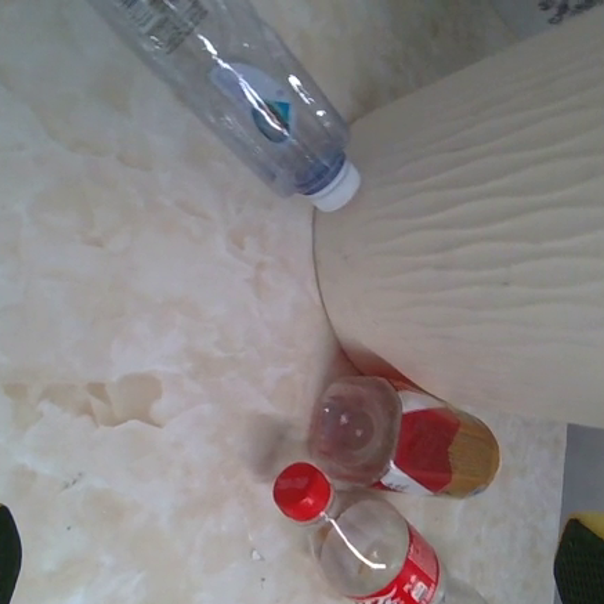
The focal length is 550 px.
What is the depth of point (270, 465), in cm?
33.0
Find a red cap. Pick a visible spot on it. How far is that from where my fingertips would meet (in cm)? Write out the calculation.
Where the fingertips would meet: pixel (287, 534), depth ≈ 9.4 cm
Red cap: pixel (302, 489), depth ≈ 29.3 cm
Forward = object depth − fingertip depth = 29.3 − 9.4 = 19.9 cm
Right of the fingertips ≈ 1.0 cm
Down from the fingertips ≈ 4.8 cm
Straight-line distance = √(forward² + right² + down²) = √(19.9² + 1.0² + 4.8²) = 20.5 cm
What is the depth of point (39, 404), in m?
0.24
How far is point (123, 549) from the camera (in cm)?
26.4
